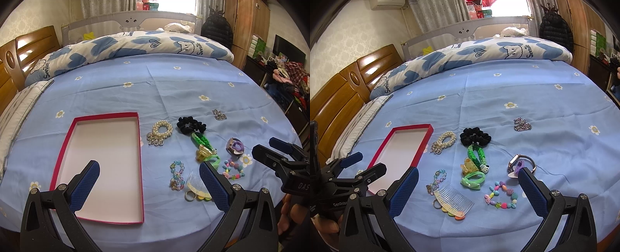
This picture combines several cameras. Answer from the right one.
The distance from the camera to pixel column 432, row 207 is 21.9 centimeters.
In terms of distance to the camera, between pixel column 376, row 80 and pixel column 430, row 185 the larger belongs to pixel column 376, row 80.
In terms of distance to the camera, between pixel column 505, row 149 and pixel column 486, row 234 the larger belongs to pixel column 505, row 149.
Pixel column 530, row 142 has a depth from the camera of 28.2 centimeters.
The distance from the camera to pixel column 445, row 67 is 83.9 centimeters.
